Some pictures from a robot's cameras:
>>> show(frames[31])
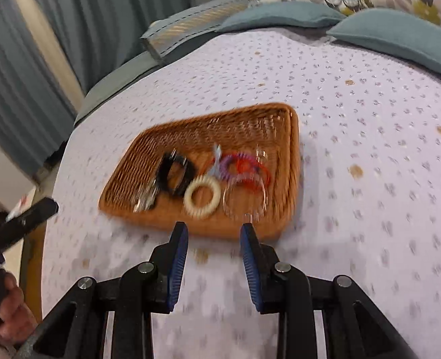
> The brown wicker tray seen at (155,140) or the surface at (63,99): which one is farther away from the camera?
The surface at (63,99)
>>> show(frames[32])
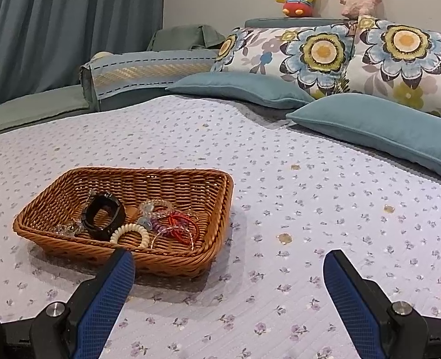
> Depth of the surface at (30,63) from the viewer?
Approximately 1.706m
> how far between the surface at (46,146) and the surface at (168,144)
Approximately 0.390m
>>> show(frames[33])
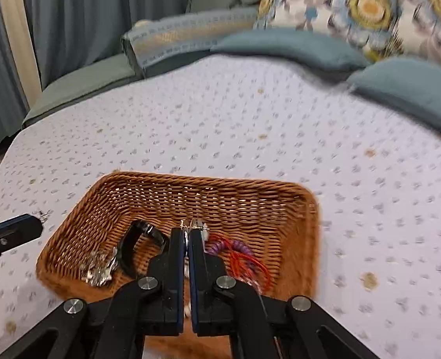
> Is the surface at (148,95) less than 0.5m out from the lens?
No
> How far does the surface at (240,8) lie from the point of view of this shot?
Approximately 1.075m
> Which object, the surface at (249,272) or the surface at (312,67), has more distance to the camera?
The surface at (312,67)
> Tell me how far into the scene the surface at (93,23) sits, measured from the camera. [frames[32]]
Approximately 1.899m
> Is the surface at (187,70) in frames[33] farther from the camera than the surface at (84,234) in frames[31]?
Yes
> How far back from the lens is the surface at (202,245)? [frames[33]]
Approximately 0.106m
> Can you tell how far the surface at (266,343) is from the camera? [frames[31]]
Approximately 0.150m
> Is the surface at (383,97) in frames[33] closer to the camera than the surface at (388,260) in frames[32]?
No
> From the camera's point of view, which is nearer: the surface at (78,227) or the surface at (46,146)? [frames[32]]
The surface at (78,227)
